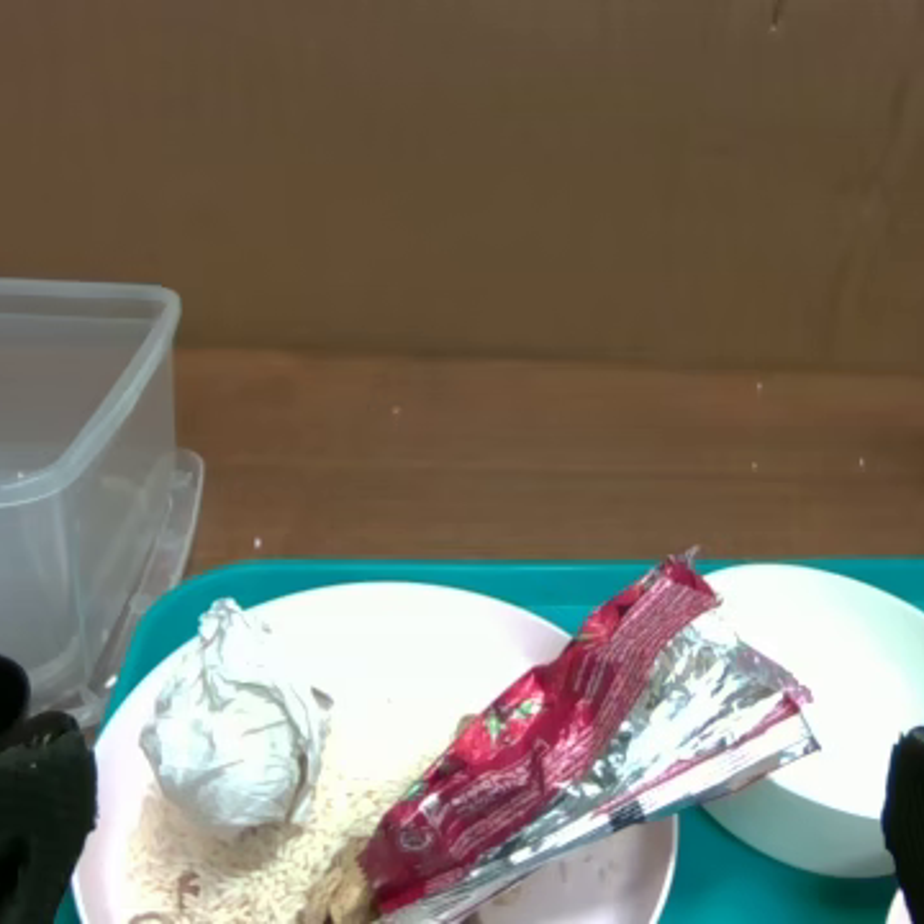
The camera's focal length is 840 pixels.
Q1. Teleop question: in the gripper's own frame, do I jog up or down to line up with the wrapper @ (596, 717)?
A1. down

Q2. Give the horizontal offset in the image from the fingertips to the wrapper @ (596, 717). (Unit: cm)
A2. right by 2.8 cm

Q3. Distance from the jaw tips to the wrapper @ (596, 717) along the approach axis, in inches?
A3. 4.0 in

